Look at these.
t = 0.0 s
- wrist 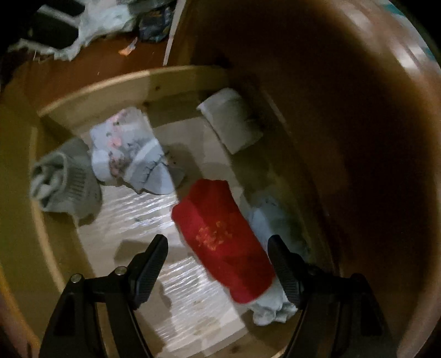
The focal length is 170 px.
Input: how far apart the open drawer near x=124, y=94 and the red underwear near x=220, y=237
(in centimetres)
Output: 20.0 cm
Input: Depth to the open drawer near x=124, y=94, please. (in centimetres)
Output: 15.5 cm
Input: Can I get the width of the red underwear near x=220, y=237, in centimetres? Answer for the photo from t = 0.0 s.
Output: 6.7 cm
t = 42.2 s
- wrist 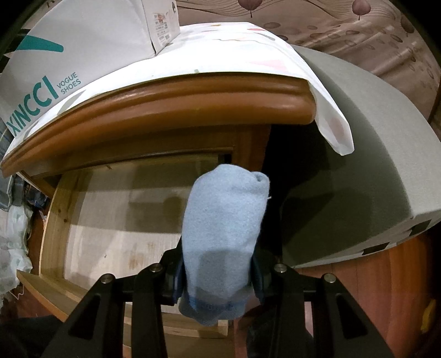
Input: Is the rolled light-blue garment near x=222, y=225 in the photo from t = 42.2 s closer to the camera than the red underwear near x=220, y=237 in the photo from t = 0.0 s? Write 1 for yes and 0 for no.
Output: 1
